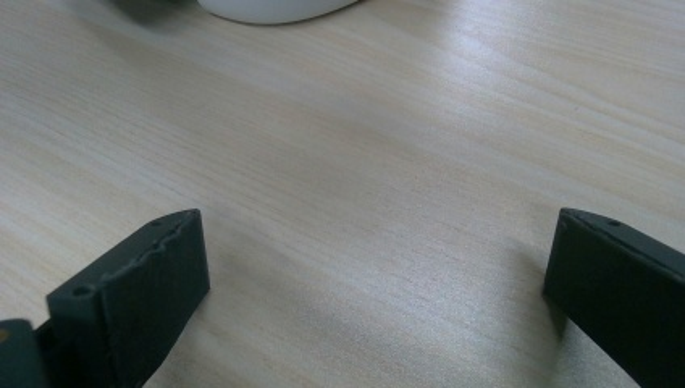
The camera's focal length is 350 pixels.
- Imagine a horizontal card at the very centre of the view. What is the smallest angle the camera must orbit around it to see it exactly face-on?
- About 27 degrees.
